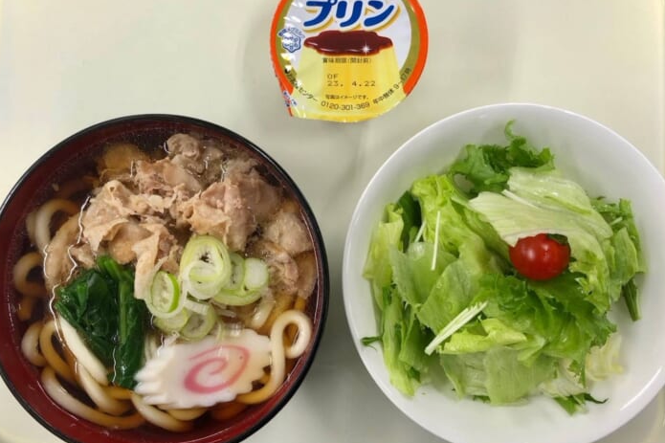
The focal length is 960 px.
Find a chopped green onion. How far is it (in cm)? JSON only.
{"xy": [204, 267], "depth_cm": 45.2}
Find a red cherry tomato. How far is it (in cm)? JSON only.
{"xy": [540, 256], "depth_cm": 43.8}
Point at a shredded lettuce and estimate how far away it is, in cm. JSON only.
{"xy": [487, 294], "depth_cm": 44.0}
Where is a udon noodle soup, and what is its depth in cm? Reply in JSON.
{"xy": [165, 286], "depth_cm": 45.2}
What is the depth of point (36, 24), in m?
0.530
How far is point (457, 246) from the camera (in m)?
0.464
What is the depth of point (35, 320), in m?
0.465
